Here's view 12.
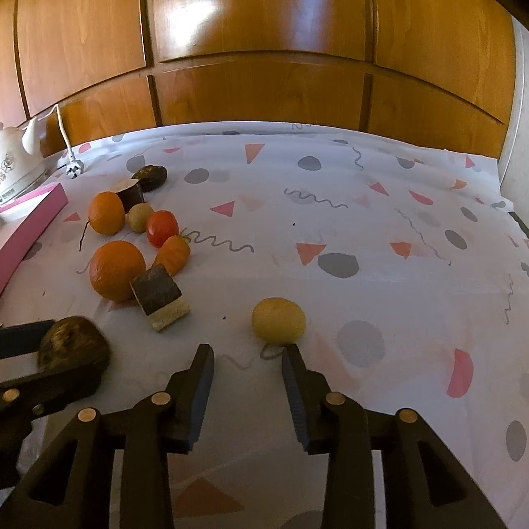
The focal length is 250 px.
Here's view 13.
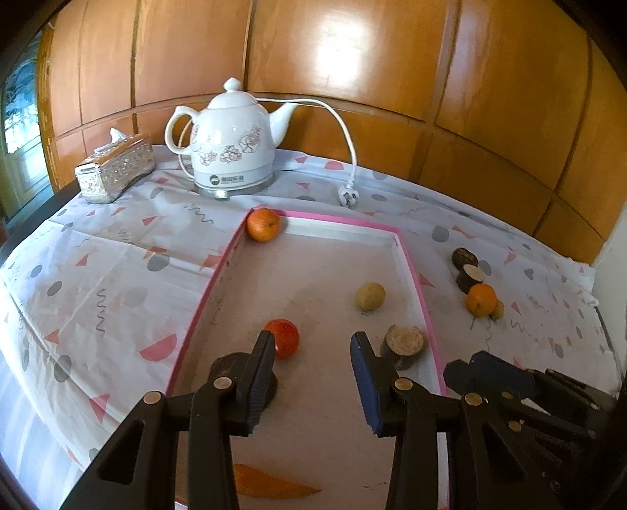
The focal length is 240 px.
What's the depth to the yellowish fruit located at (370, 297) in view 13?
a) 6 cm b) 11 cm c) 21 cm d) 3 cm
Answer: c) 21 cm
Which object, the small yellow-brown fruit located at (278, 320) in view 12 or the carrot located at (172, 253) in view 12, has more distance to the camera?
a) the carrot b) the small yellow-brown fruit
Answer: a) the carrot
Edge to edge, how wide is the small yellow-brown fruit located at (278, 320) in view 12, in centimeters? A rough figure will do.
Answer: 3 cm
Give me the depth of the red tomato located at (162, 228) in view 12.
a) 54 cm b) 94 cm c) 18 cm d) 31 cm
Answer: c) 18 cm
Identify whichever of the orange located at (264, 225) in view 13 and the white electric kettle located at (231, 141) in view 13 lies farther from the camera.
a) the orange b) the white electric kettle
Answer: b) the white electric kettle
